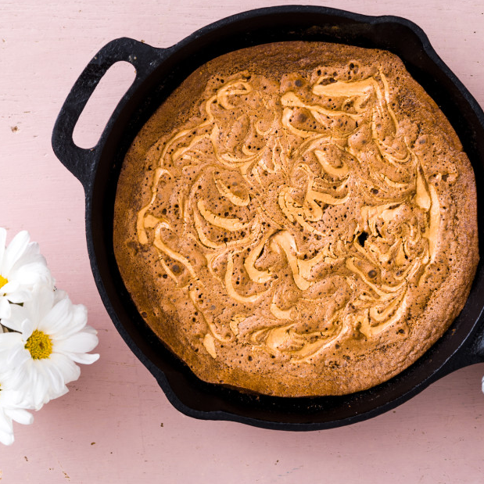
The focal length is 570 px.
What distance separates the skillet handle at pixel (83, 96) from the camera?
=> Approximately 39.3 cm.
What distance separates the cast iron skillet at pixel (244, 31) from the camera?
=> Approximately 43.0 cm.
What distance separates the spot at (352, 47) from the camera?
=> Approximately 43.3 cm.
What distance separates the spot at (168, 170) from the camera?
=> Approximately 43.9 cm.
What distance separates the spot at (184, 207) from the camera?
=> Approximately 43.6 cm.
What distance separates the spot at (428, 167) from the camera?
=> Approximately 42.8 cm.
